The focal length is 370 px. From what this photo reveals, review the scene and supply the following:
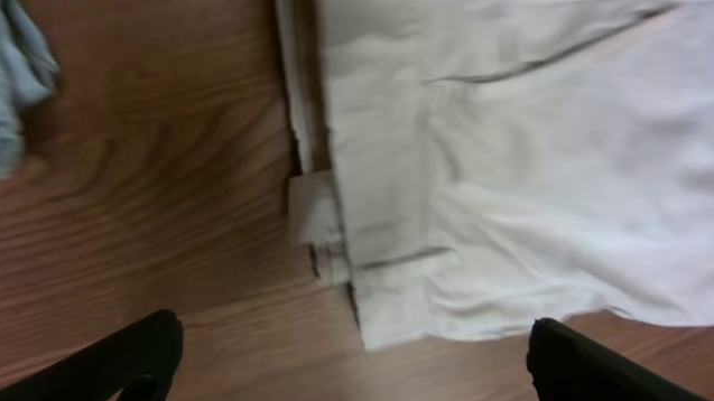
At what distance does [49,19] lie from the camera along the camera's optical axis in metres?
0.18

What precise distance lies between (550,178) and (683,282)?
5.74 inches

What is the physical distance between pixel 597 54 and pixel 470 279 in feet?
0.54

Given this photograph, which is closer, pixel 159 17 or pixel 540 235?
pixel 159 17

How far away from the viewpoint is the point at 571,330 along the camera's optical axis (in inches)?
3.25

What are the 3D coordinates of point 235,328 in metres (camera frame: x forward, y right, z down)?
(0.256, -0.085, 0.091)

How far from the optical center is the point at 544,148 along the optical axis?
9.37 inches

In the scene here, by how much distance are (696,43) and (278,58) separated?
26.4 cm

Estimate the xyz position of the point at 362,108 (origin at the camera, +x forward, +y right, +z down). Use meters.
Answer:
(0.210, 0.003, -0.053)

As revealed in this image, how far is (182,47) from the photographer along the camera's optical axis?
19.2 centimetres

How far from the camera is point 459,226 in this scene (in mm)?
242

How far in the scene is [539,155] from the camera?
239mm

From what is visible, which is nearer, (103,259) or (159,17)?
(159,17)

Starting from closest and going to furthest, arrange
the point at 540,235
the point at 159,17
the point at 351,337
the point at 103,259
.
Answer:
the point at 159,17 → the point at 103,259 → the point at 540,235 → the point at 351,337

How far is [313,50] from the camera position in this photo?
202mm

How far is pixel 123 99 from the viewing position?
0.642 ft

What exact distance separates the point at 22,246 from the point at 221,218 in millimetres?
115

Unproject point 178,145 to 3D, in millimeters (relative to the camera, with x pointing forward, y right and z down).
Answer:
(208, -102, -32)

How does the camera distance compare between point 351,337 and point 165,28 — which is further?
point 351,337

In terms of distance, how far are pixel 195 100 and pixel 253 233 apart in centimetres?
8.6

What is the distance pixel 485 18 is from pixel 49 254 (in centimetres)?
29.5

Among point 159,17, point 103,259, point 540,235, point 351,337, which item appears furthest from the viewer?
point 351,337

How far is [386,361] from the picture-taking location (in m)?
0.29
